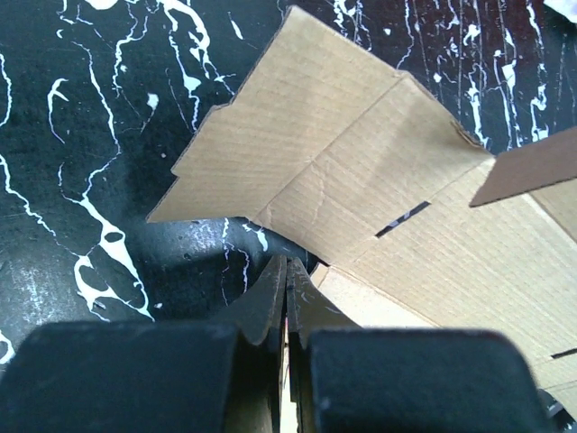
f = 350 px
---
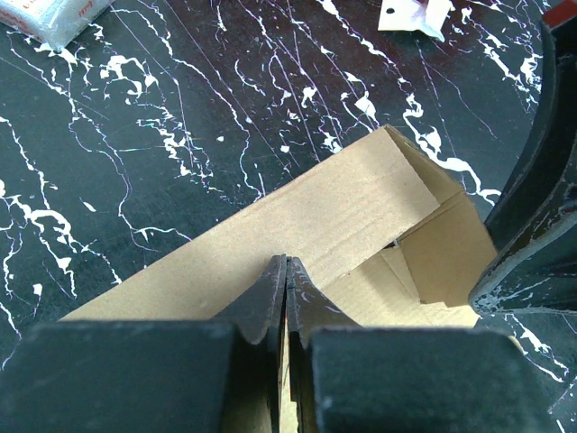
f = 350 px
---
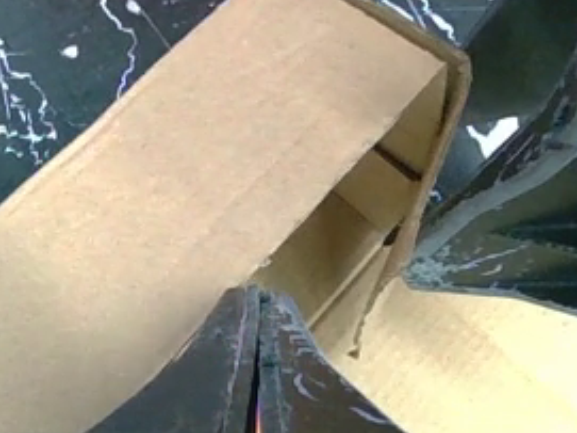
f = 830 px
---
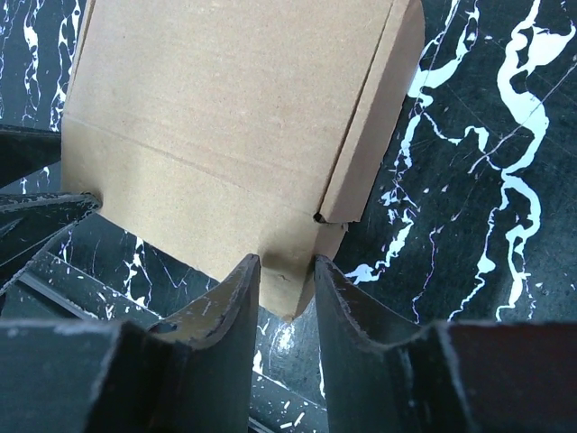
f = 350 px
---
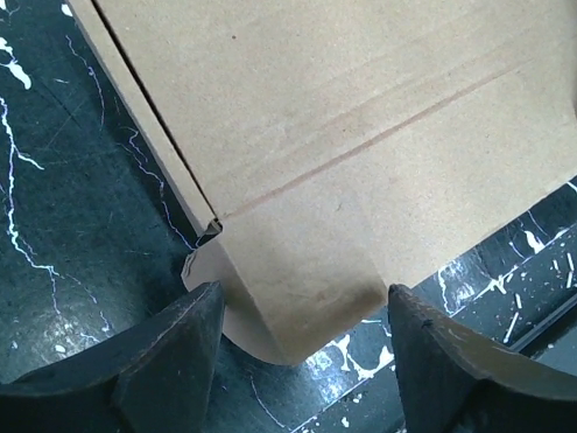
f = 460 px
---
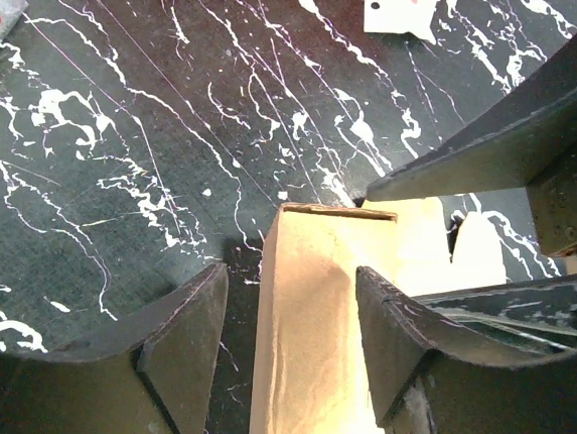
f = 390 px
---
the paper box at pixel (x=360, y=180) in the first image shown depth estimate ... 5.7 inches
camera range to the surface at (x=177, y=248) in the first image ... 6.6 inches
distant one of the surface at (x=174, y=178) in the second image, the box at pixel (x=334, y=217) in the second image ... The surface at (x=174, y=178) in the second image
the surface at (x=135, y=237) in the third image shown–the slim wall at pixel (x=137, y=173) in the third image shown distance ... 0.6 inches
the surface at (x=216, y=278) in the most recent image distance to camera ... 5.2 inches
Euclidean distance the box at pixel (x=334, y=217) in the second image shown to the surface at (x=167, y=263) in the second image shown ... 3.0 inches
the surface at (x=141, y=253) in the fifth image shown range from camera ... 7.2 inches
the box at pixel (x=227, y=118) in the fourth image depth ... 6.1 inches
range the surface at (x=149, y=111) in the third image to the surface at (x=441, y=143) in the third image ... 2.6 inches
